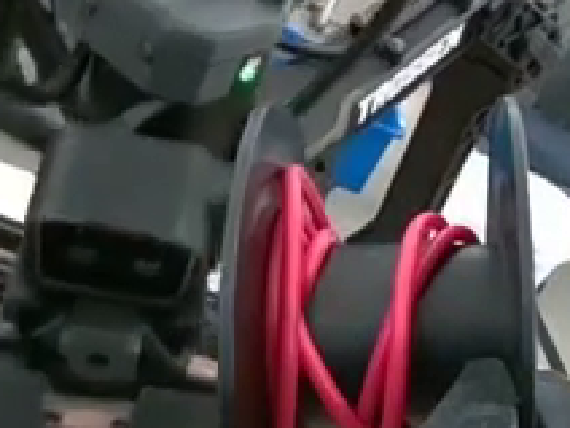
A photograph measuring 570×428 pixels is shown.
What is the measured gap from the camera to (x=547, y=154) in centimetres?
284.8

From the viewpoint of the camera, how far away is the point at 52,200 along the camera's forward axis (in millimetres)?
249

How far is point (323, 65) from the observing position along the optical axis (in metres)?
0.438

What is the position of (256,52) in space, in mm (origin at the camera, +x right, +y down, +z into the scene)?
(-8, -55, 306)

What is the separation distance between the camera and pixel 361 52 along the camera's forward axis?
1.385ft

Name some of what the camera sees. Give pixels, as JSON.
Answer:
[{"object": "red cord", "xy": [385, 362]}]

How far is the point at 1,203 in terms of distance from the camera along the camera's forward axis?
0.824m

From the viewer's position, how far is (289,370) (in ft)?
0.394

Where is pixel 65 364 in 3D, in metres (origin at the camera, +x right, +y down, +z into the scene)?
(-0.064, 0.045, 0.274)

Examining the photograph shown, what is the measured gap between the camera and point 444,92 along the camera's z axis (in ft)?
1.973

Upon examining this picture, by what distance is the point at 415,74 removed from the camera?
1.541ft
